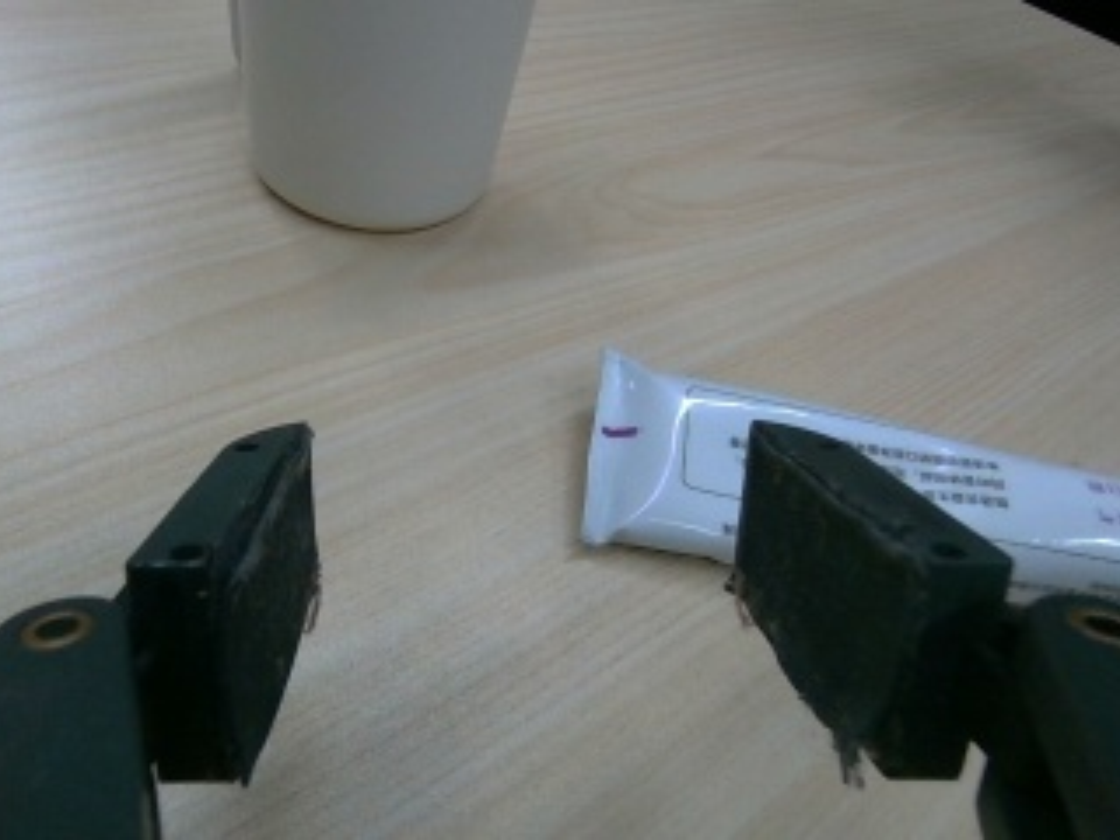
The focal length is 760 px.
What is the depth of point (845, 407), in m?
0.191
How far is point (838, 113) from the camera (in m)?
0.314
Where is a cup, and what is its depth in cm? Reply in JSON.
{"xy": [379, 78], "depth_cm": 16.9}
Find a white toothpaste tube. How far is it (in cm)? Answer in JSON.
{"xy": [1104, 537], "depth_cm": 14.0}
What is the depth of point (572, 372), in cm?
18.2
